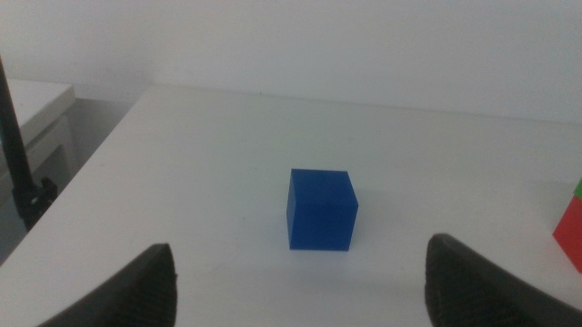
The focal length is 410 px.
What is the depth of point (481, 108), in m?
0.635
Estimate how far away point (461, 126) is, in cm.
59.7
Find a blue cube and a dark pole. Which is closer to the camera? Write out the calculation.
Blue cube: at (322, 203), depth ≈ 31.7 cm
Dark pole: at (35, 198), depth ≈ 46.1 cm
Depths: 31.7 < 46.1
Answer: blue cube
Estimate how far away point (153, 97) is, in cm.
59.6
